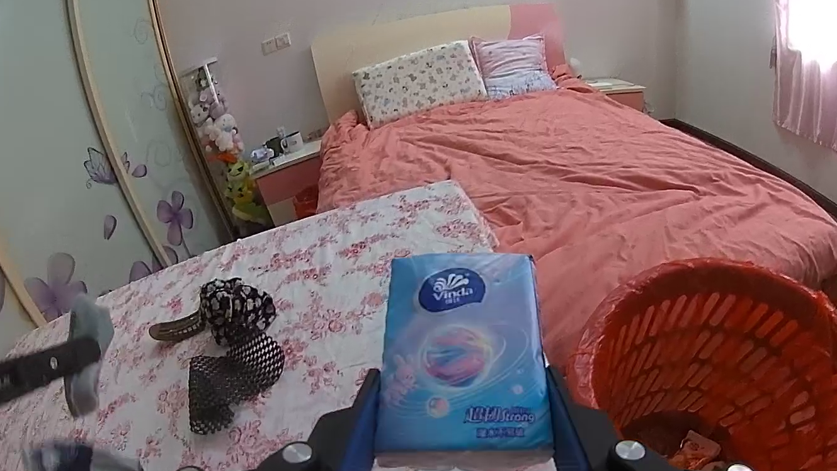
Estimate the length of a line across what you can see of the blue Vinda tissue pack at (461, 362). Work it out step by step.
Real span ≈ 4.6 cm
Edge pixels: (383, 362), (544, 362)
Span in pixels = 544 − 383 = 161 px
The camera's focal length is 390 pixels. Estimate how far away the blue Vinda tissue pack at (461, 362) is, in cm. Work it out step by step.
Distance = focal length × real span / span in pixels = 390 × 4.6 / 161 = 11.1 cm
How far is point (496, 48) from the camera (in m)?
1.923
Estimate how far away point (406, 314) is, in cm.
11.8
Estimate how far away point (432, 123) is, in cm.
173.8
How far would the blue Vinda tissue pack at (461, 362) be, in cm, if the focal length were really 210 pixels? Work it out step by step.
Distance = focal length × real span / span in pixels = 210 × 4.6 / 161 = 6.0 cm
